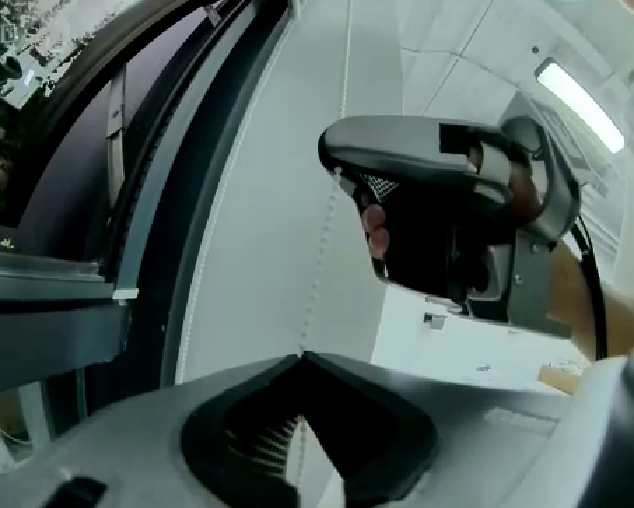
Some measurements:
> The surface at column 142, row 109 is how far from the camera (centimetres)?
21.7 centimeters
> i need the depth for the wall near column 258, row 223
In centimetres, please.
24.4 centimeters
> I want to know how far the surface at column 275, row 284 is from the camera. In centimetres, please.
23.8 centimeters
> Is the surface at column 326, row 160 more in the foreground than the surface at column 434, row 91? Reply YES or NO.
YES
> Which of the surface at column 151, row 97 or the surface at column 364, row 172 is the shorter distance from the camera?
The surface at column 364, row 172
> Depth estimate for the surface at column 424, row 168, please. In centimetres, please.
9.3 centimeters
